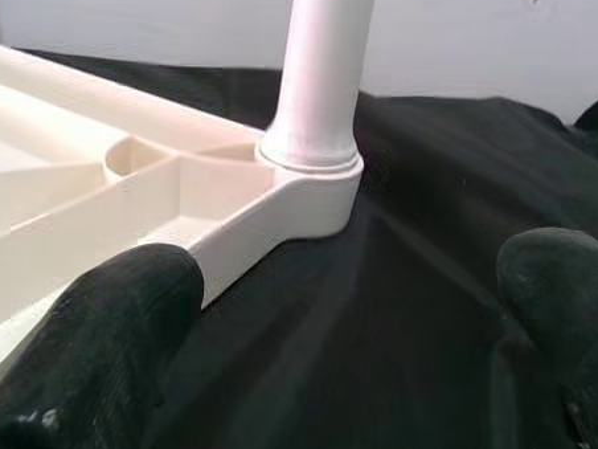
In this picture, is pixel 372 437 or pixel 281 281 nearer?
pixel 372 437

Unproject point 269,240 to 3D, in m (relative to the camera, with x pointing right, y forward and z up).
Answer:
(-0.013, 0.229, -0.007)

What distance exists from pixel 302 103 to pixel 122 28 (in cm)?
29.1

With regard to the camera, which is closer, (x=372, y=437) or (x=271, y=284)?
(x=372, y=437)

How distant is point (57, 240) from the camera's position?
0.191 meters

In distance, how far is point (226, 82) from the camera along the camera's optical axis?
43.3 centimetres

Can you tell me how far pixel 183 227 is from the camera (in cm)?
24.2

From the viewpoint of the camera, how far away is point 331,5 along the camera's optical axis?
8.00 inches

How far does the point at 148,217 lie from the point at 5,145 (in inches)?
4.62

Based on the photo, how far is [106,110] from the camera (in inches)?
12.17

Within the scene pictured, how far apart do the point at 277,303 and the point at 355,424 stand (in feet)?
0.205

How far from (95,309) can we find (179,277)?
0.069ft

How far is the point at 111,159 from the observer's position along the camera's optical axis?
0.779 ft

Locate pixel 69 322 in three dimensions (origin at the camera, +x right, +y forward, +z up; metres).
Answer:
(-0.029, 0.068, -0.012)

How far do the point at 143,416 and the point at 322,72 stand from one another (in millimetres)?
171

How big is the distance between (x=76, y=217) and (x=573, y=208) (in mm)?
228

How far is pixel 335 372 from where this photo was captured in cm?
17.1

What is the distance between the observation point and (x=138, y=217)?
0.744 ft

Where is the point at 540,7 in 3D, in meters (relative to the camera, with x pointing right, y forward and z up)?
(0.190, 0.411, 0.171)

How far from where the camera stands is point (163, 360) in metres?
0.082

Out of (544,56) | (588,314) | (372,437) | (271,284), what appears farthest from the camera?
(544,56)

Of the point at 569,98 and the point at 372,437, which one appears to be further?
the point at 569,98

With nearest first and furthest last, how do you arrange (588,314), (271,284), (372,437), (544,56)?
(588,314)
(372,437)
(271,284)
(544,56)
